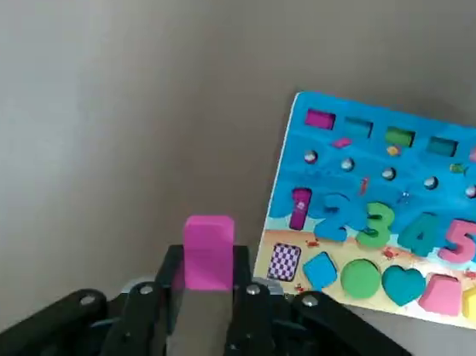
the early education toy board @ x=382, y=219 depth estimate:
11.2 inches
estimated depth of the green circle @ x=361, y=277:
11.6 inches
the teal heart @ x=403, y=284 breadth:
1.4 inches
the teal heart @ x=403, y=284 or the pink block @ x=207, y=232 farther away:
The teal heart
gripper opening for the green circle @ x=361, y=277:
1.4 inches
